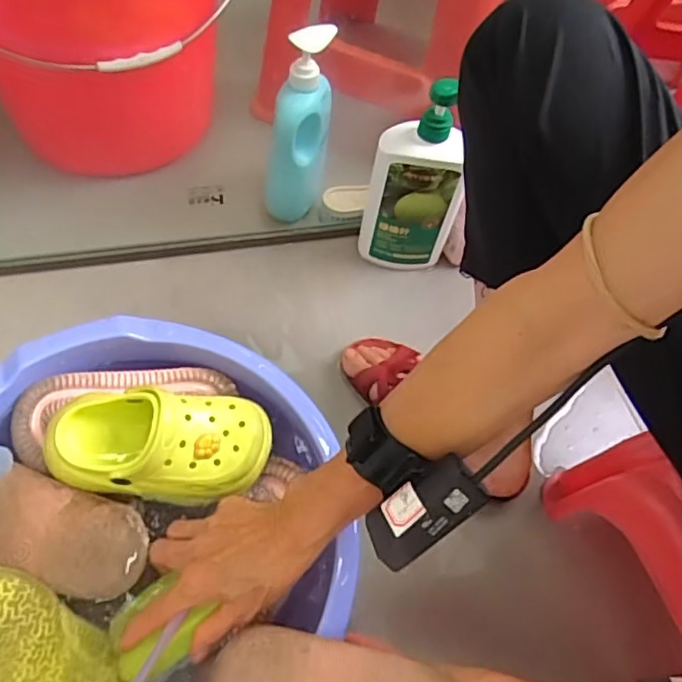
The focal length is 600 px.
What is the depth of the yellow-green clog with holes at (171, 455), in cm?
48.8
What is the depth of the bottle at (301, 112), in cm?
75.8
